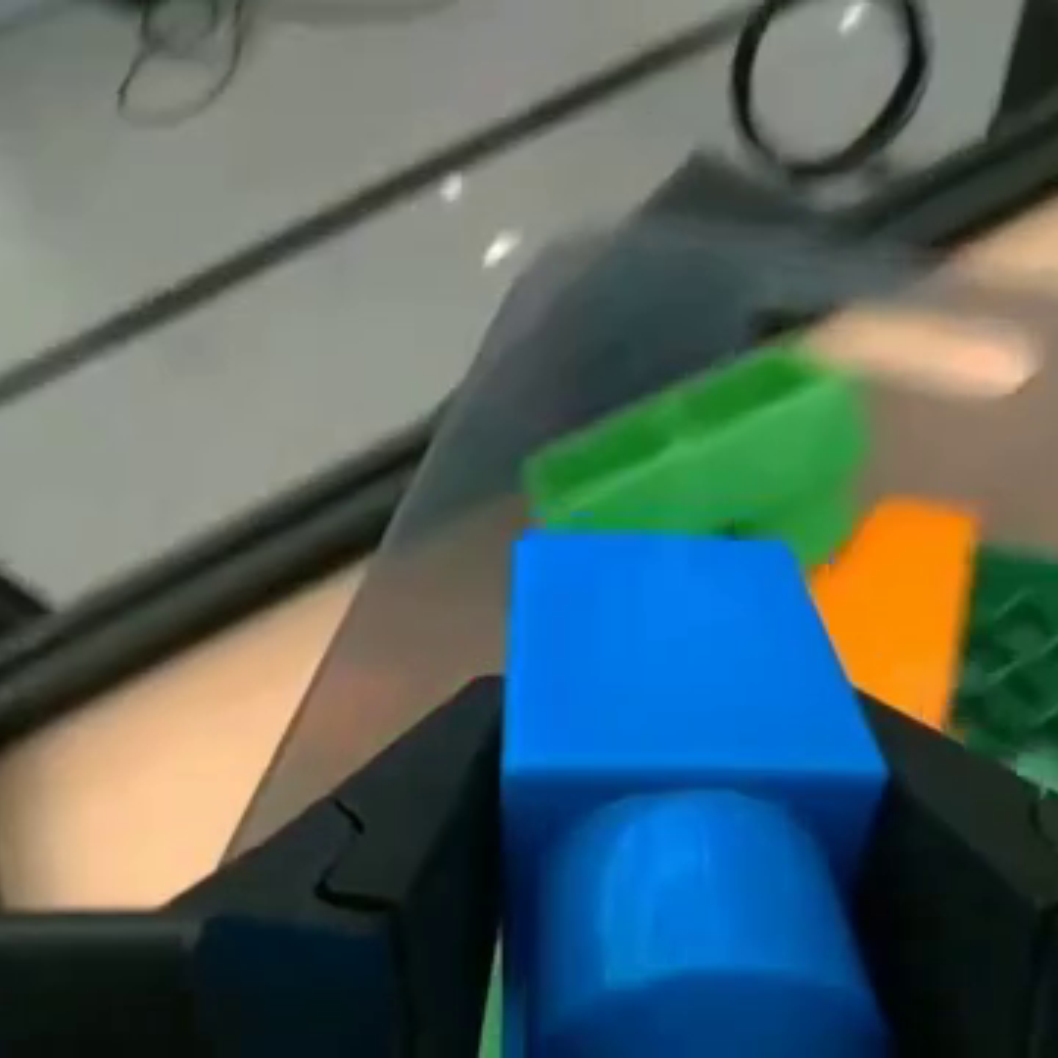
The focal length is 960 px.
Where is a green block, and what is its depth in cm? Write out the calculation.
Location: (718, 456)
Edge pixels: (586, 426), (863, 462)
Span in pixels = √((863 − 586)² + (462 − 426)²) = 279 px
Physical span ≈ 5.3 cm
Depth = focal length × physical span ÷ span in pixels = 960 × 5.3 ÷ 279 = 18.2 cm
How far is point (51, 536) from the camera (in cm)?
143.7
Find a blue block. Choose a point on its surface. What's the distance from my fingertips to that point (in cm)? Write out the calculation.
Where the fingertips would meet: at (642, 704), depth ≈ 11.0 cm
Blue block: at (695, 956), depth ≈ 6.5 cm
Forward = object depth − fingertip depth = 6.5 − 11.0 = -4.5 cm
Right of the fingertips ≈ 0.0 cm
Down from the fingertips ≈ 1.0 cm
Straight-line distance = √(forward² + right² + down²) = √((-4.5)² + 0.0² + 1.0²) = 4.6 cm
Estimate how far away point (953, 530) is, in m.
0.20
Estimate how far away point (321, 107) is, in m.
1.78
